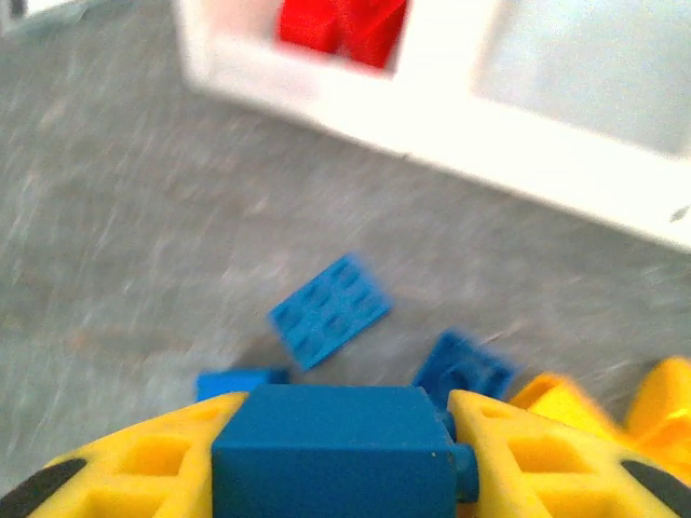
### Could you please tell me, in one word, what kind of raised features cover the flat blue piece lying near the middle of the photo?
Studs

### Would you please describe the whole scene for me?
Yellow gripper fingers are holding a blue block above a grey surface. More blue pieces and some yellow ones lie on the surface nearby. Behind them is a white container with compartments, one of which has red pieces in it.

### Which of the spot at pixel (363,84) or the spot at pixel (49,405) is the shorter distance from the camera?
the spot at pixel (363,84)

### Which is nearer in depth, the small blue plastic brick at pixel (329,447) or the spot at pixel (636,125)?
the small blue plastic brick at pixel (329,447)

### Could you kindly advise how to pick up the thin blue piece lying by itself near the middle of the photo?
Please grip it gently by two opposite edges, keeping the fingertips low to the surface.

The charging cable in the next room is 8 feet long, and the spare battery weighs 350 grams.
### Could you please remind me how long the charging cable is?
The charging cable is 8 feet long.

